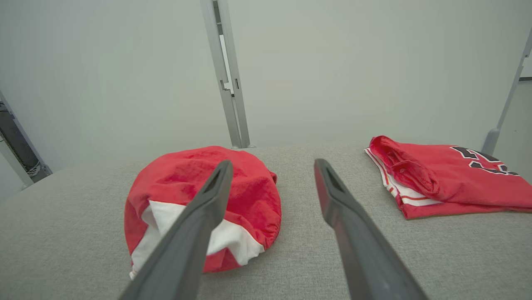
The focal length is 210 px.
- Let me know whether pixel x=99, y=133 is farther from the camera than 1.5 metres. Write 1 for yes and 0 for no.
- 0
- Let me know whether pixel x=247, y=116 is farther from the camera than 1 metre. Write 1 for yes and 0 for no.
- 0
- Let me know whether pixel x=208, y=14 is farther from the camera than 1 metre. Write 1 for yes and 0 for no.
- 0
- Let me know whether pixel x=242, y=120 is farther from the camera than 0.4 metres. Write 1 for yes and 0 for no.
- 1
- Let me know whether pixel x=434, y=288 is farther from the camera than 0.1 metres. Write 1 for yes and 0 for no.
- 1
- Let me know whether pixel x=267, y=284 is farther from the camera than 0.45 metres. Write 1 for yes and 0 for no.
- 0
